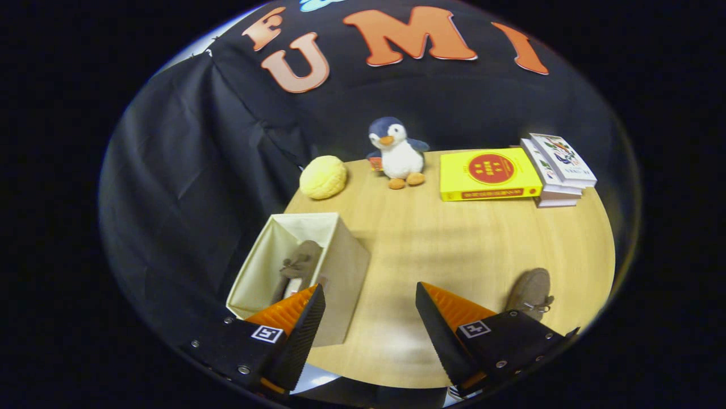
The picture puts the point at (496,218) at a depth of 0.36 m.
In this image, the depth of the point at (437,258) is roughly 0.36 m.
The point at (374,112) sits 0.65 m from the camera.
From the viewpoint of this photo, the point at (412,319) is 0.28 m away.
Measured from the camera, the point at (391,210) is 0.50 m away.
As the crow flies, the point at (374,112) to the point at (496,218) is 0.60 m.
